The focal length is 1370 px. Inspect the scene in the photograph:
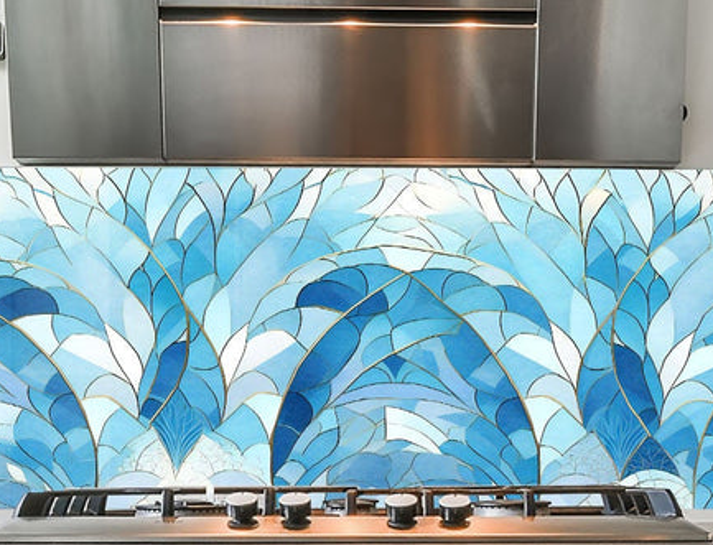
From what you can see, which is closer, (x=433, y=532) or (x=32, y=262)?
(x=433, y=532)

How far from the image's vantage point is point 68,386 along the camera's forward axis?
2.07 meters

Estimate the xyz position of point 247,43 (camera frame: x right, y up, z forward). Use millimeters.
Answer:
(-154, 325, 1946)

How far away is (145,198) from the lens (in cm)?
210

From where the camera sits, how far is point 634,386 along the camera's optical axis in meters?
2.09

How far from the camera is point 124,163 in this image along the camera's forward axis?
1992mm

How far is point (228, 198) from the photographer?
210 centimetres

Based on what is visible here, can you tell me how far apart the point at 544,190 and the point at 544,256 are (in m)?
0.10

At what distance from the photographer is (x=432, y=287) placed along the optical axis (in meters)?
2.09

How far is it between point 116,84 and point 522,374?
0.74 m

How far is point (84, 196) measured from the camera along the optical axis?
210 centimetres

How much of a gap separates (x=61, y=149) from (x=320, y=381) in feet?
1.68

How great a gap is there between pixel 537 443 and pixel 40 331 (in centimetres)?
77

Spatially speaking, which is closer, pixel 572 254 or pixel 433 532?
pixel 433 532

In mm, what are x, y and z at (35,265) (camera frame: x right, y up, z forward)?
(-487, 10, 2084)

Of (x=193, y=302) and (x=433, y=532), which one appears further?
(x=193, y=302)

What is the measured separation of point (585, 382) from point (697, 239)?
0.93ft

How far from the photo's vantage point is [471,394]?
208 cm

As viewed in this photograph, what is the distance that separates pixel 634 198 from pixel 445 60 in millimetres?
391

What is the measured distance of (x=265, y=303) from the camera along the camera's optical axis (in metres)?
2.08

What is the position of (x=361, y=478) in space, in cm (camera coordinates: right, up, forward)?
(1, -31, 207)
